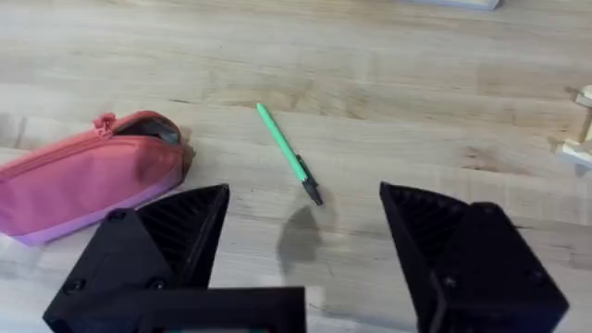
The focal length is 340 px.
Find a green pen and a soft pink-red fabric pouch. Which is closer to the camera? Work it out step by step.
Green pen: at (294, 160), depth ≈ 39.3 cm
Soft pink-red fabric pouch: at (109, 167), depth ≈ 34.5 cm
Comparison: 34.5 < 39.3
Answer: soft pink-red fabric pouch
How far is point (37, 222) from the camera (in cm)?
37.7
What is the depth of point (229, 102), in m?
0.429
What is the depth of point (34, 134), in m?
0.449
